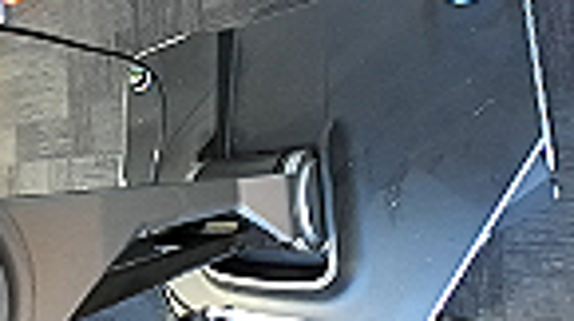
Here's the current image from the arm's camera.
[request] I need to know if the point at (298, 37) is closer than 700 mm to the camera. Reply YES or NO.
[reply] YES
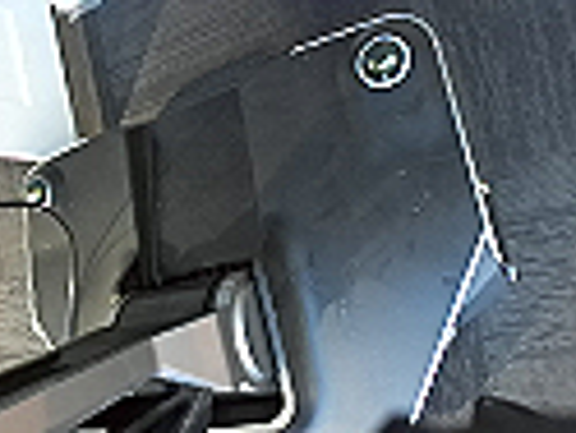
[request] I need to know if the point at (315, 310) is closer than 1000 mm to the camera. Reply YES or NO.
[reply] YES
